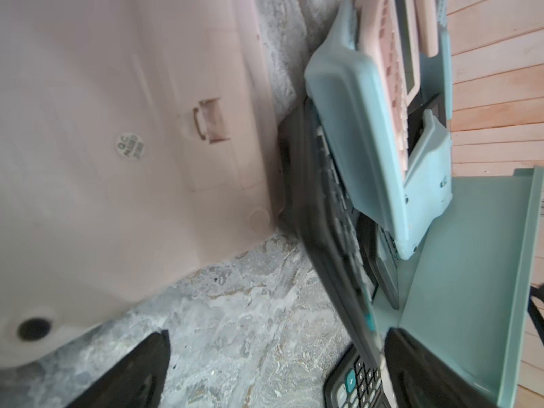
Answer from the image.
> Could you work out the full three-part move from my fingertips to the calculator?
right: 93 millimeters, down: 209 millimeters, forward: 93 millimeters
